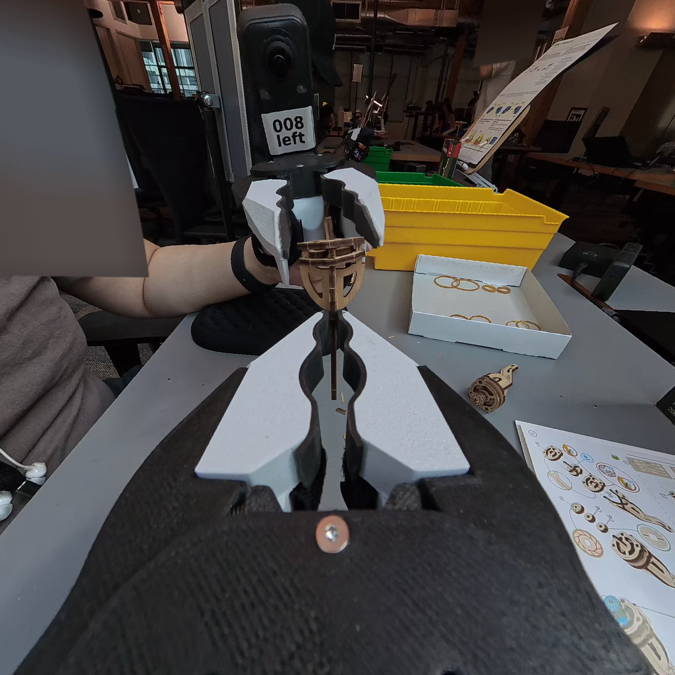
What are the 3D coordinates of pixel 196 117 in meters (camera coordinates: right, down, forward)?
(-0.586, -0.912, 1.175)

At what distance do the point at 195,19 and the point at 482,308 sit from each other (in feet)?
2.554

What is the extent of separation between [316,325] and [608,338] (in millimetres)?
423

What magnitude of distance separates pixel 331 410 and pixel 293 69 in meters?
0.259

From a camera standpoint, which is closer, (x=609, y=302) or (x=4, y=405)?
(x=4, y=405)

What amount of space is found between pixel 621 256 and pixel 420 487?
1.798 feet

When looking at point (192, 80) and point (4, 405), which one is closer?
point (4, 405)

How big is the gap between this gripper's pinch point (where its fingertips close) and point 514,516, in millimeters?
115

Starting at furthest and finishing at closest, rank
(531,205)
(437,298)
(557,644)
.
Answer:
(531,205) → (437,298) → (557,644)

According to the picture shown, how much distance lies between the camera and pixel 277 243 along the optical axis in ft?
0.437

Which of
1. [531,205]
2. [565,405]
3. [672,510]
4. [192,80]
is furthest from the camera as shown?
[192,80]

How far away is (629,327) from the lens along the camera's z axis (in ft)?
1.273

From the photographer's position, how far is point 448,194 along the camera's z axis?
1.931ft

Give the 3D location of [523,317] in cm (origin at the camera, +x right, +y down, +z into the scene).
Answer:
(25.4, -2.7, 38.7)

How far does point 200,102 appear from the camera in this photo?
1.902ft

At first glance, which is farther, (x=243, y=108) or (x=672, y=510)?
(x=243, y=108)

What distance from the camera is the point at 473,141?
1.063 meters

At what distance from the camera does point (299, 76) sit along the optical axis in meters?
0.197

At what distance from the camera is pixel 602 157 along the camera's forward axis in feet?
6.029

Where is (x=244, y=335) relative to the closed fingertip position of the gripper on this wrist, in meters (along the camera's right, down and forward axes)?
(-0.100, 0.011, 0.159)

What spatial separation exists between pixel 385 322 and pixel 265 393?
0.989 ft

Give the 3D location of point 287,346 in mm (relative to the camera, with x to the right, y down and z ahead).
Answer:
(-19, 3, 106)

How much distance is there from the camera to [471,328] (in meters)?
0.324

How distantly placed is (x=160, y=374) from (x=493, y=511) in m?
0.313

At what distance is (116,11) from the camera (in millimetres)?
4462

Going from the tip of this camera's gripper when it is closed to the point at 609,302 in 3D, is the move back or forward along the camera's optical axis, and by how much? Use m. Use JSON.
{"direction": "forward", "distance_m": 0.276}

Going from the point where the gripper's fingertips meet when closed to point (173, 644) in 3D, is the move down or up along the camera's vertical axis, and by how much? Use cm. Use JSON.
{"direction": "down", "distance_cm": 5.5}
